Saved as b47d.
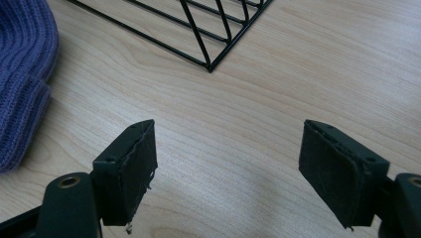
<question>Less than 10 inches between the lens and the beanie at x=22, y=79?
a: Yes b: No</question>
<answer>a</answer>
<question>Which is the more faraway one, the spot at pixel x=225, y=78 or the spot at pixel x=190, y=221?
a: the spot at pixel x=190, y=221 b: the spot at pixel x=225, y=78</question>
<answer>b</answer>
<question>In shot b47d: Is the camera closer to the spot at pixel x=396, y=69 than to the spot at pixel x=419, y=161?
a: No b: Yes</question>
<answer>a</answer>
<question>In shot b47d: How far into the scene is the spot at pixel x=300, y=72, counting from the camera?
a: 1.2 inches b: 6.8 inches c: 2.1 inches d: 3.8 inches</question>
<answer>b</answer>
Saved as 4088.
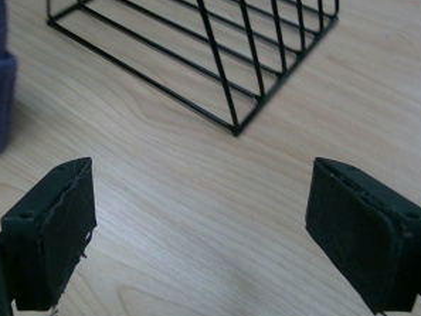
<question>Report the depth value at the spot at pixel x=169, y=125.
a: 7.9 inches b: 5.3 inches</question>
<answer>a</answer>
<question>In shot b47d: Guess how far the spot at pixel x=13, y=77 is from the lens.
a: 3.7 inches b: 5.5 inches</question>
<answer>b</answer>
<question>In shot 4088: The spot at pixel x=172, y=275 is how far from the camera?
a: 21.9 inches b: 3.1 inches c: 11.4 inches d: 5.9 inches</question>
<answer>d</answer>
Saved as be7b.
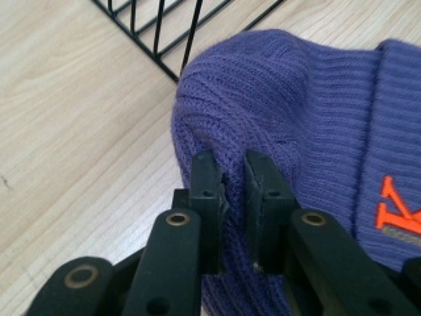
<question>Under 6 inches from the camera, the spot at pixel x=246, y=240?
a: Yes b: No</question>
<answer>a</answer>
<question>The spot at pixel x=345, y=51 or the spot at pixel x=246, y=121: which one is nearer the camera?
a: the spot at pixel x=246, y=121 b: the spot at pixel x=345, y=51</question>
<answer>a</answer>
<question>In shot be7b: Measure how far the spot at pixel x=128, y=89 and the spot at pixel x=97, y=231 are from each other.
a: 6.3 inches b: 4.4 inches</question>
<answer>b</answer>
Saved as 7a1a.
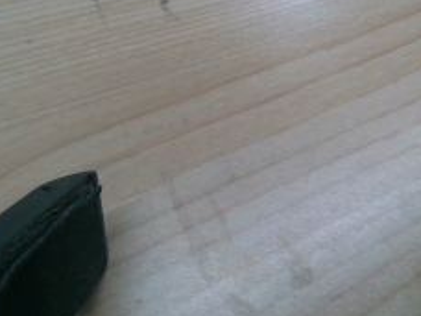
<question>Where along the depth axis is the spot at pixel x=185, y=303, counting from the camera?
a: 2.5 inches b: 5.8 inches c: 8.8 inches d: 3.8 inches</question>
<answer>d</answer>
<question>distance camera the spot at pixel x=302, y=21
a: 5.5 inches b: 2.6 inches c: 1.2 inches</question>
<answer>a</answer>
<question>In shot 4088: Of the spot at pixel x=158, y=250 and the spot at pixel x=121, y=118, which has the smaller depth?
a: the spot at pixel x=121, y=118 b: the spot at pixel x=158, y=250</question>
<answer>b</answer>
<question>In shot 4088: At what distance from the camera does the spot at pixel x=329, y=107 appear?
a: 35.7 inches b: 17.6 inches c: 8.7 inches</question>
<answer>c</answer>
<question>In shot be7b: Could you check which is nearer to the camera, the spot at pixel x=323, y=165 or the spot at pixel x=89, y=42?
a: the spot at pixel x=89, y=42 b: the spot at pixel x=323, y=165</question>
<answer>b</answer>
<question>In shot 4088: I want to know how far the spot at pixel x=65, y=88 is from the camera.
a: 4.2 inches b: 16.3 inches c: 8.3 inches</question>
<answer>c</answer>
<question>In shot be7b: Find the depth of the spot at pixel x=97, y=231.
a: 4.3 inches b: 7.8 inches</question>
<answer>b</answer>
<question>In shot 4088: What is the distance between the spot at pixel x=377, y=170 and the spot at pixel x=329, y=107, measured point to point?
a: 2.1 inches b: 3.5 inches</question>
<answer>a</answer>
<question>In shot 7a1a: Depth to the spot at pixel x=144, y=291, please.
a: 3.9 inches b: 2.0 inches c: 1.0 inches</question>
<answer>a</answer>
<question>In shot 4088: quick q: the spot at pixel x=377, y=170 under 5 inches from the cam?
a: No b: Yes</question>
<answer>a</answer>
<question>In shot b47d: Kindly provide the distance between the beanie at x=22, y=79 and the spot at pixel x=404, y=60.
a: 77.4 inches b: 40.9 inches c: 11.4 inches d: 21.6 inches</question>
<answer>c</answer>
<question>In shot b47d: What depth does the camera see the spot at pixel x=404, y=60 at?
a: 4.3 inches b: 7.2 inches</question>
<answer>b</answer>
